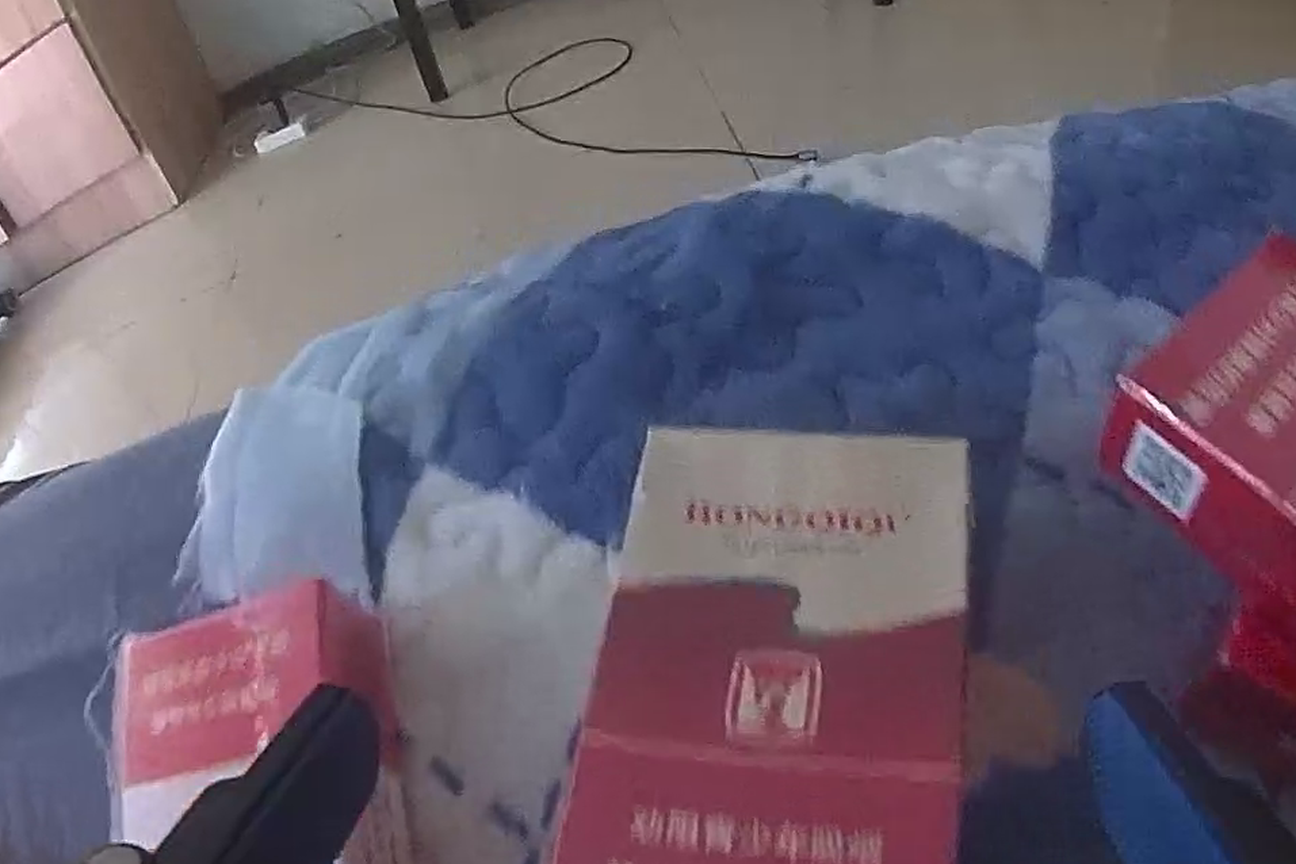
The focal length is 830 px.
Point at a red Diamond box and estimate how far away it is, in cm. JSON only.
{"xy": [760, 824], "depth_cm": 9.3}
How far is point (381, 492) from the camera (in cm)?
15.4
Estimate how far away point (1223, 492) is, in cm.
9.5
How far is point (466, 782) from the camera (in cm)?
12.3
